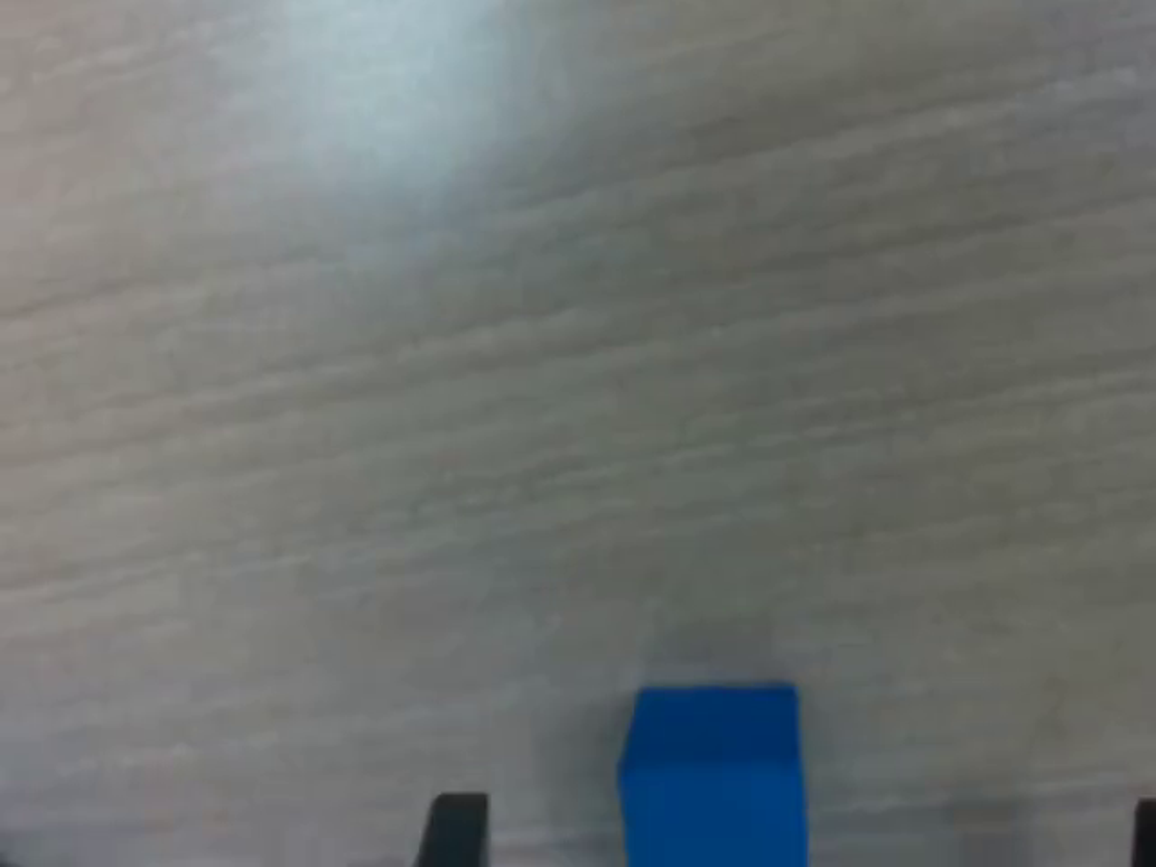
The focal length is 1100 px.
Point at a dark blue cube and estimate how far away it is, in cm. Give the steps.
Pixel: (712, 793)
Endpoints: (620, 775), (802, 775)
Apparent size = 802 - 620 = 182 px
Actual size ≈ 2.5 cm
Distance from the camera = focal length · actual size / apparent size = 1100 · 2.5 / 182 = 15.1 cm
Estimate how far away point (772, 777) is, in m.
0.151
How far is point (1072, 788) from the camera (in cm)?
17.2
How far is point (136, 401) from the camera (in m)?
0.184
